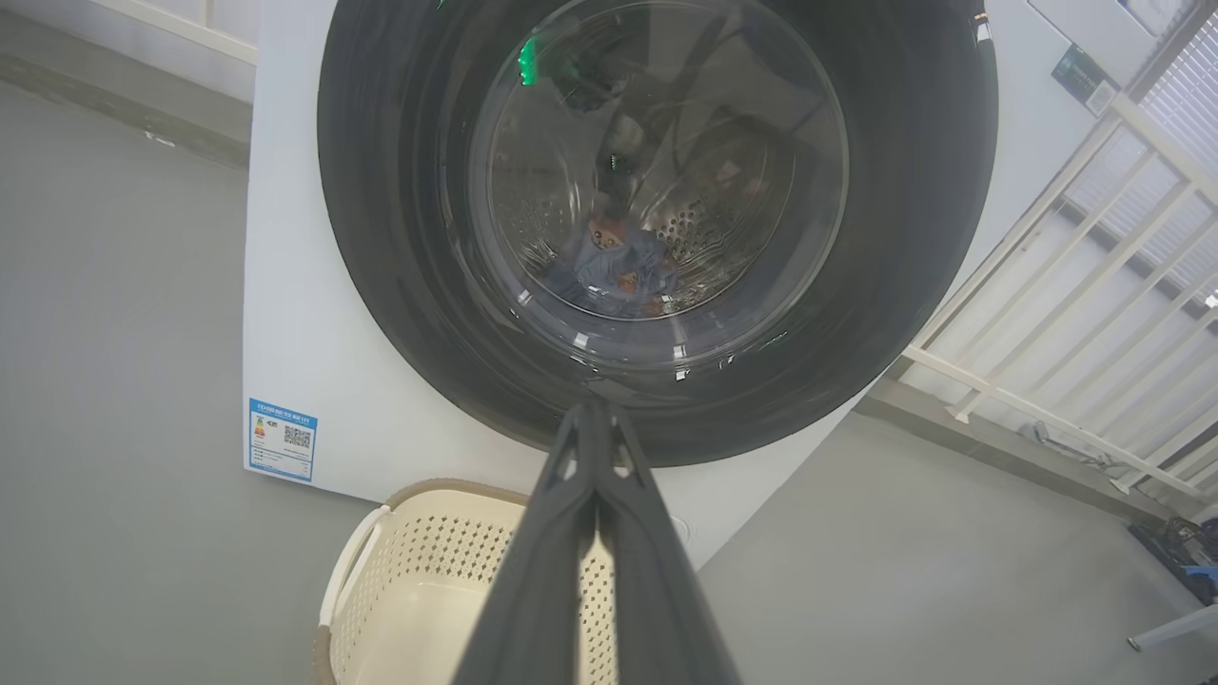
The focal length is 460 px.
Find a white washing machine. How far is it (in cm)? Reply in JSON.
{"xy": [462, 282], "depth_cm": 36.4}
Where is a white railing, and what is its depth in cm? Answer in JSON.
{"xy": [1063, 343], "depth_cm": 122.3}
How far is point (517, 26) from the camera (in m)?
0.295
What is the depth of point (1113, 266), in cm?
109.4
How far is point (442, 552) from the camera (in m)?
0.483
